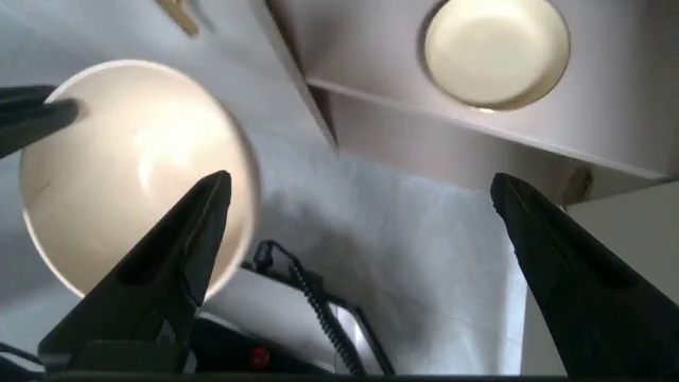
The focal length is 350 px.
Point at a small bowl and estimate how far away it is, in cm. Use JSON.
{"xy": [497, 51], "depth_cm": 37.6}
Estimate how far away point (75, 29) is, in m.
0.41
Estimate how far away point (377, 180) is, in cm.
76.1
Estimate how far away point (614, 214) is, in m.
0.38
